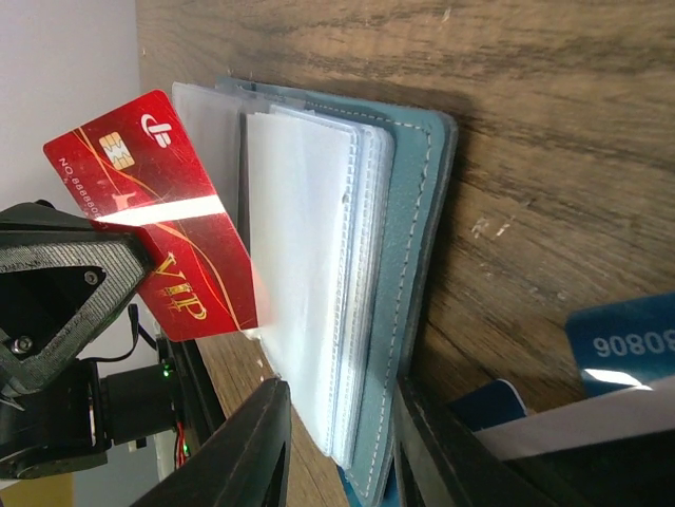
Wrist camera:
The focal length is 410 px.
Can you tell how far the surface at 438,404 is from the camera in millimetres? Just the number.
77
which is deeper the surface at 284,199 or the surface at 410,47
surface at 284,199
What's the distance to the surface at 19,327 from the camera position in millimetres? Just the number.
157
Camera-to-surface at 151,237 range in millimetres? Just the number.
144
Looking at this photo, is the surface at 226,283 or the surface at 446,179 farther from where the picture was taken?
surface at 226,283
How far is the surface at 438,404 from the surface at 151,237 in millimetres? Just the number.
112
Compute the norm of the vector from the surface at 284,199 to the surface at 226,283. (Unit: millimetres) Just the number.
46
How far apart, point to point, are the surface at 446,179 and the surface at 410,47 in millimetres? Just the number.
31
